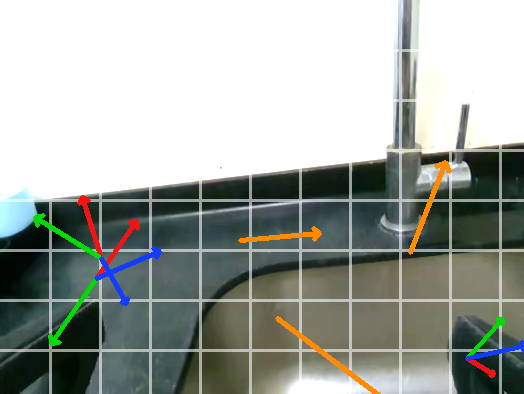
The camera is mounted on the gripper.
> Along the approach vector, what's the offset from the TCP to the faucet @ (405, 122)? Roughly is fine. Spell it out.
thirty centimetres
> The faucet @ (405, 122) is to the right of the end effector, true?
yep
